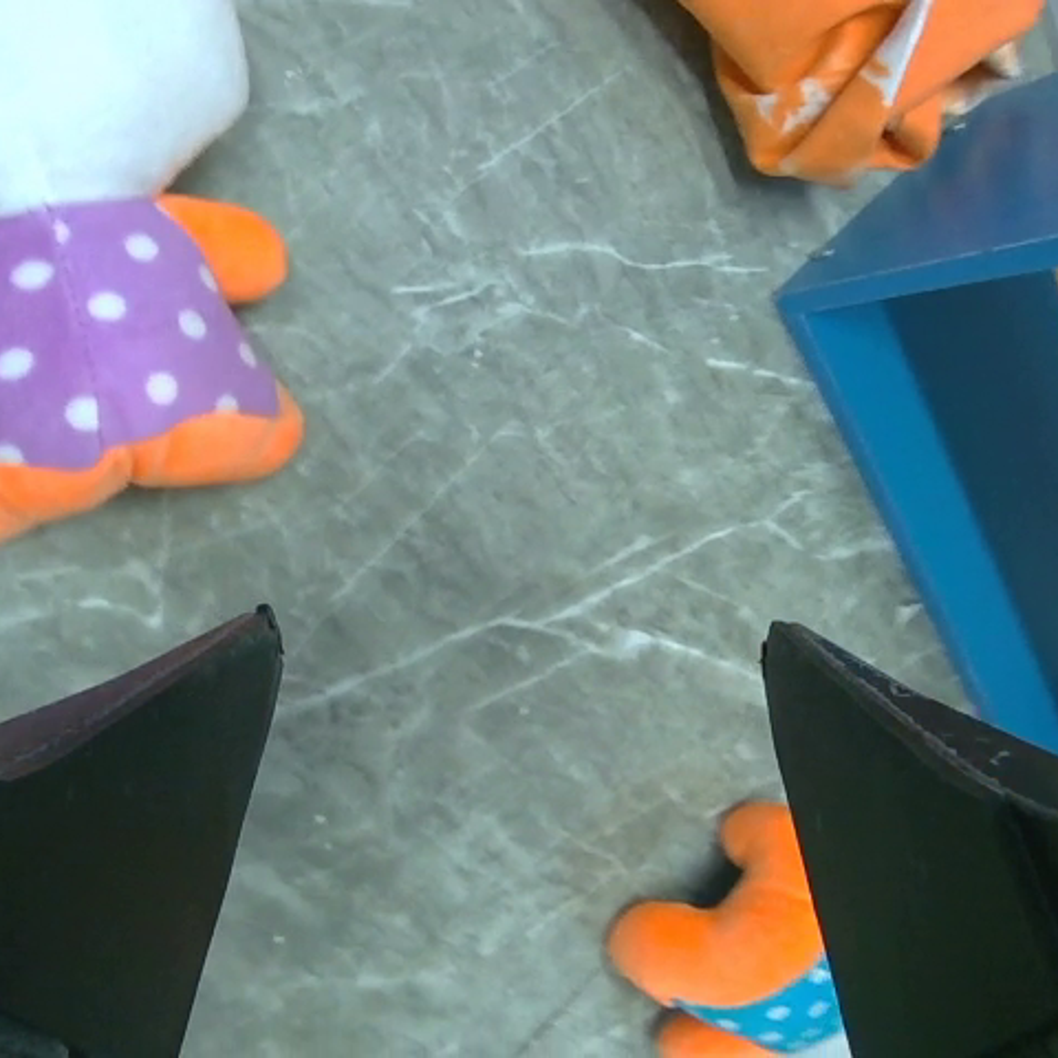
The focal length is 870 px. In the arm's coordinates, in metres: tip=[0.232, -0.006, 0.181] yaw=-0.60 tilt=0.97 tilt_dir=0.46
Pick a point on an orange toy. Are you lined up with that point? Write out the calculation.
Orange toy: at (845, 89)
Where the gripper would land if lowered vertically: (248, 551)
Gap right in the image ≈ 0.205 m
Gap up in the image ≈ 0.175 m
Image right, in the arm's axes = (cos(yaw), sin(yaw)) = (cos(-0.60), sin(-0.60)) = (0.825, -0.565)
Image up, in the arm's axes = (-sin(yaw), cos(yaw)) = (0.565, 0.825)
Move = gap right × image right + gap up × image up = 0.205 × (0.825, -0.565) + 0.175 × (0.565, 0.825) = (0.268, 0.029) m
Goal = tip + move = (0.232, -0.006) + (0.268, 0.029) = (0.500, 0.023) m
Distance to move = √(0.268² + 0.029²) = 0.270 m
Lined up (within 0.02 m)? 0.270 ≥ 0.02, so no
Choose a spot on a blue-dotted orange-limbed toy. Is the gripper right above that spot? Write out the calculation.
Blue-dotted orange-limbed toy: at (741, 970)
Where the gripper would land if lowered vertically: (248, 551)
Gap right in the image ≈ 0.170 m
Gap up in the image ≈ -0.171 m
Image right, in the arm's axes = (cos(yaw), sin(yaw)) = (cos(-0.60), sin(-0.60)) = (0.825, -0.565)
Image up, in the arm's axes = (-sin(yaw), cos(yaw)) = (0.565, 0.825)
Move = gap right × image right + gap up × image up = 0.170 × (0.825, -0.565) + (-0.171) × (0.565, 0.825) = (0.044, -0.237) m
Goal = tip + move = (0.232, -0.006) + (0.044, -0.237) = (0.276, -0.243) m
Distance to move = √(0.044² + (-0.237)²) = 0.241 m
Lined up (within 0.02 m)? 0.241 ≥ 0.02, so no
